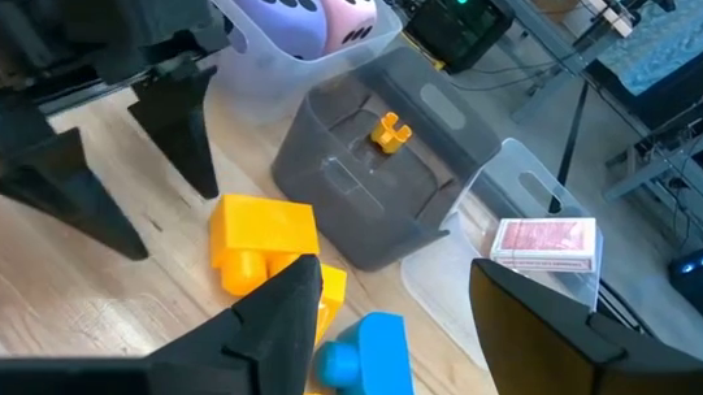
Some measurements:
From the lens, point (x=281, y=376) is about 7.2 centimetres away.
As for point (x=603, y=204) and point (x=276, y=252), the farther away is point (x=603, y=204).
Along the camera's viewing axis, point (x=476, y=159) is 44.6 centimetres out.
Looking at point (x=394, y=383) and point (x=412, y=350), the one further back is point (x=412, y=350).
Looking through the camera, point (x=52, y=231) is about 23.1 centimetres away.
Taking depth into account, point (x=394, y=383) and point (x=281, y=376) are 20.9 centimetres apart.
